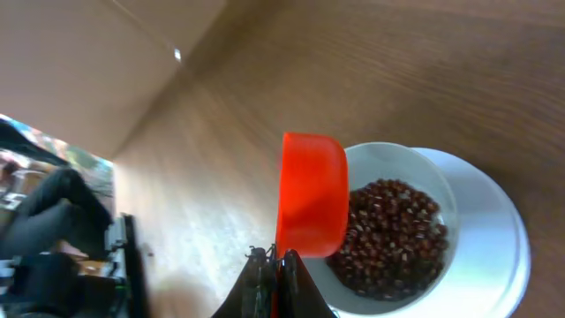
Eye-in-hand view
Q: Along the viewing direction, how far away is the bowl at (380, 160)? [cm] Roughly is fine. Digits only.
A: 22
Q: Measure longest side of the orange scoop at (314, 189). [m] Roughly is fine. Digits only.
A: 0.05
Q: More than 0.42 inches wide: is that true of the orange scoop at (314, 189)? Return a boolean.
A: True
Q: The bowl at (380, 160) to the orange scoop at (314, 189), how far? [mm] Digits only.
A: 137
